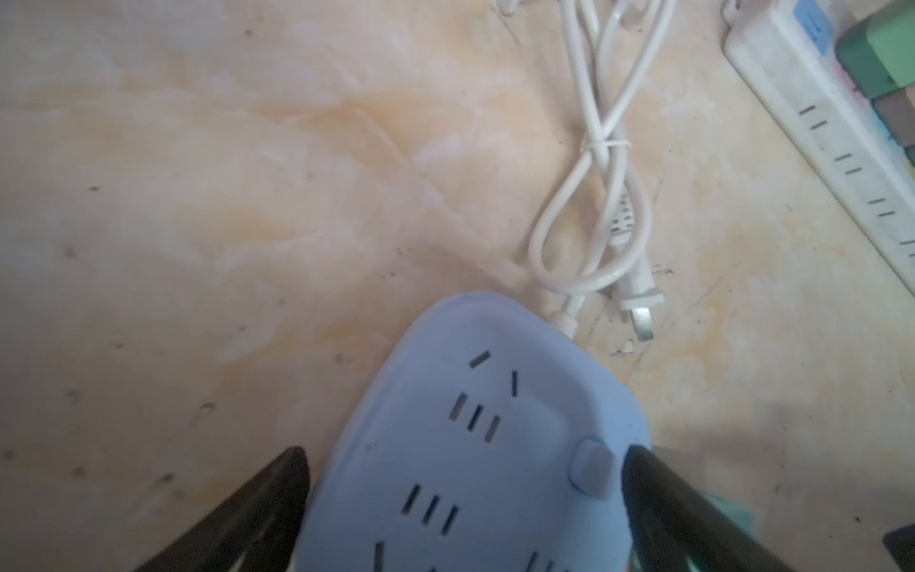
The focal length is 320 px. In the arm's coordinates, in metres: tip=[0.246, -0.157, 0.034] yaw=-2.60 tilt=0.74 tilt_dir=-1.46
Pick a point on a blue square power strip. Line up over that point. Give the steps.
Blue square power strip: at (476, 444)
Where the gripper would land: (462, 464)
Offset right in the image ≈ 0.001 m
Offset up in the image ≈ 0.008 m
Image right, in the arm's axes = (cos(yaw), sin(yaw)) = (cos(-2.60), sin(-2.60)) = (-0.857, -0.516)
Image up, in the arm's axes = (-sin(yaw), cos(yaw)) = (0.516, -0.857)
Move = offset right · image right + offset up · image up = 0.001 · (-0.857, -0.516) + 0.008 · (0.516, -0.857) = (0.003, -0.007) m
New position = tip + move = (0.246, -0.157) + (0.003, -0.007) = (0.249, -0.164) m
Distance to move = √(0.003² + (-0.007)²) = 0.008 m
Lined up before moving (within 0.02 m)? 0.008 < 0.02, so yes
